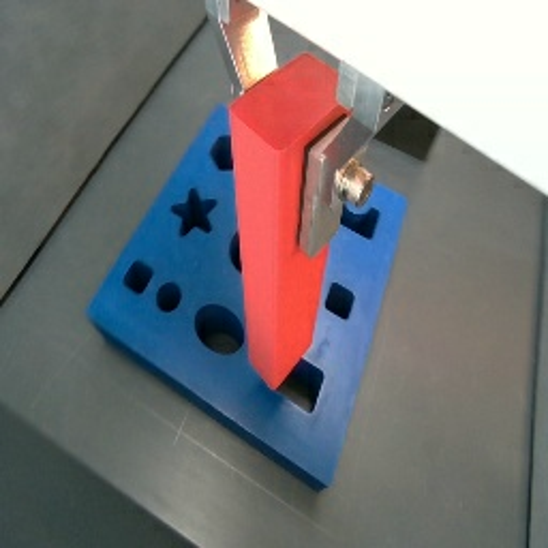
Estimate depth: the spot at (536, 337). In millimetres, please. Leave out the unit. 351
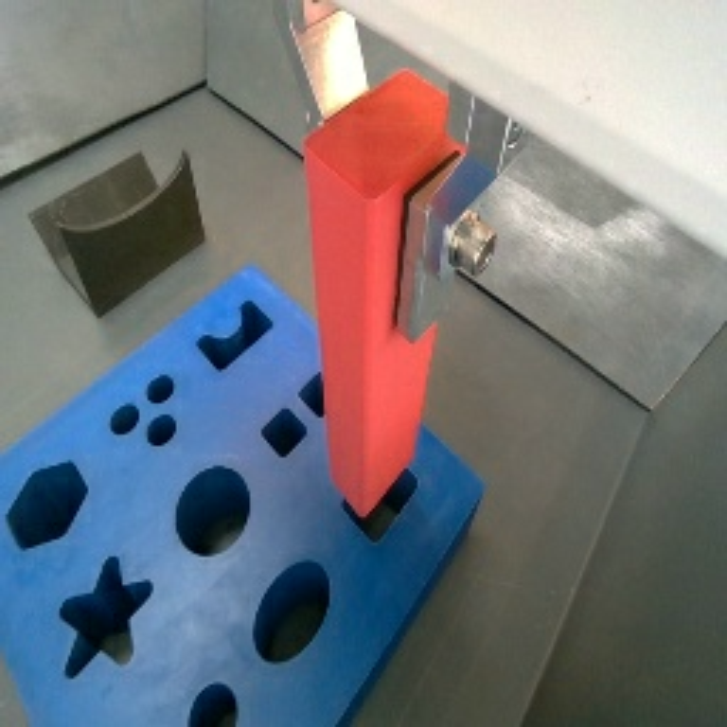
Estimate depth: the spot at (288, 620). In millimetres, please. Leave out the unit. 274
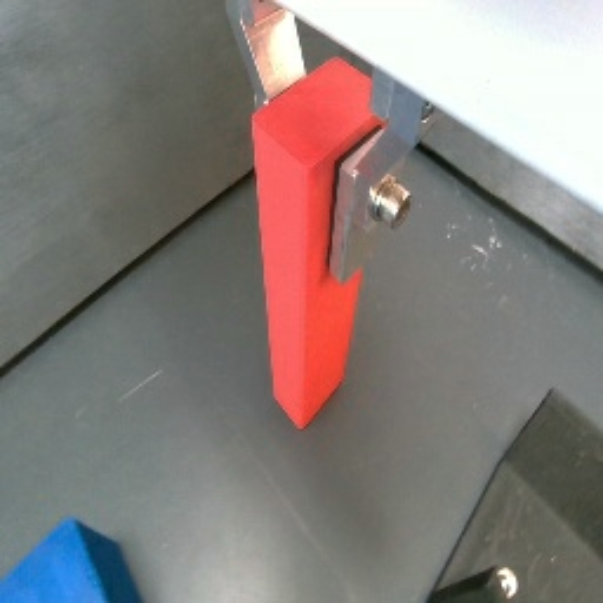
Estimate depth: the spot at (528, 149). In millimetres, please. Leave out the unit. 62
